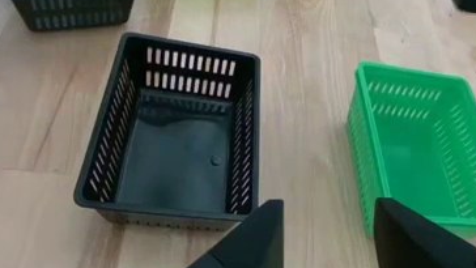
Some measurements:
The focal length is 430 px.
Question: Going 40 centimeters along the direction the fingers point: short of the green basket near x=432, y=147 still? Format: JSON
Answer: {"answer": false}

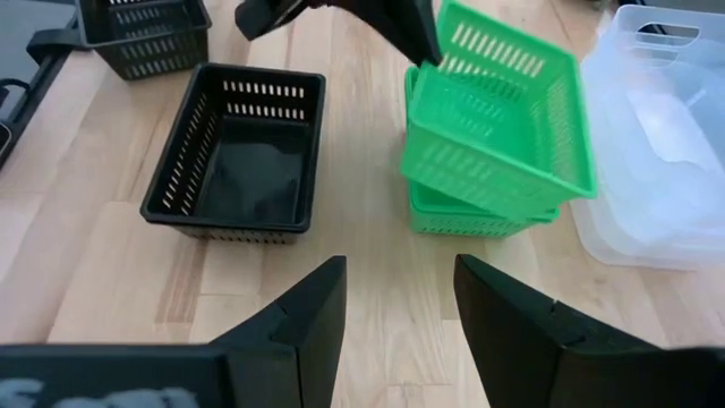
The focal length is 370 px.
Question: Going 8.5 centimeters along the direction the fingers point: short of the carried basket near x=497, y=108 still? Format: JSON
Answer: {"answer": true}

